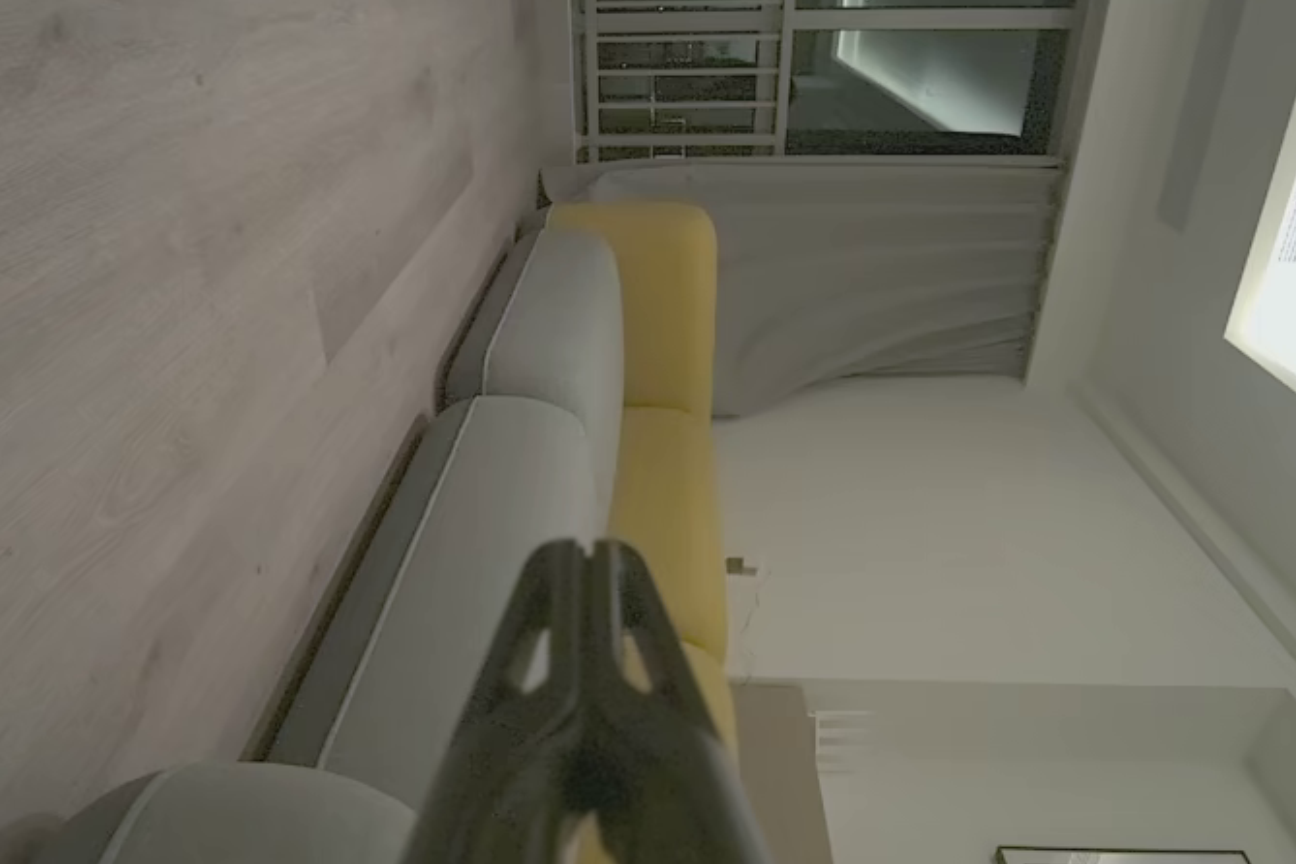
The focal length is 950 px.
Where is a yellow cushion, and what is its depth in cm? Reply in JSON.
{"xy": [663, 239], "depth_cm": 310.3}
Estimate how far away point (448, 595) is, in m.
1.353
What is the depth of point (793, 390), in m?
4.042
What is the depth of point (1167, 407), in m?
3.642
